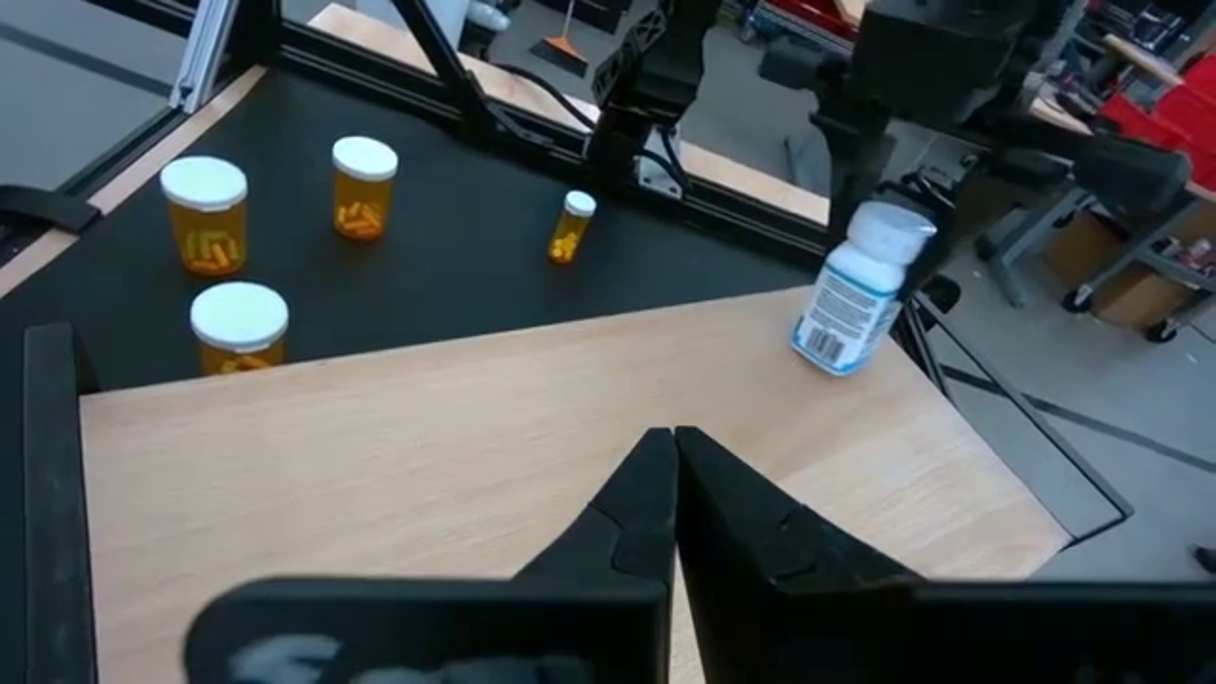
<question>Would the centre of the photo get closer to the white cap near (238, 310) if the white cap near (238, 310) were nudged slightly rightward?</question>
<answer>yes</answer>
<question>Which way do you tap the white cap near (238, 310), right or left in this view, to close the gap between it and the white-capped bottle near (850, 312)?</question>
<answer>right</answer>
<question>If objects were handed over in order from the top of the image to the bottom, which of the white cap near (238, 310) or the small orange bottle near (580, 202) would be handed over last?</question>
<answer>the white cap</answer>
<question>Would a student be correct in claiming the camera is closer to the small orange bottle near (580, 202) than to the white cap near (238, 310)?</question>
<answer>no</answer>
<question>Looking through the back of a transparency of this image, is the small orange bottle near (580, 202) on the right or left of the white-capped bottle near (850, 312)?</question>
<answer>right</answer>
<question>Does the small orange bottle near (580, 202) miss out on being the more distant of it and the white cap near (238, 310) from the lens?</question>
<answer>no</answer>
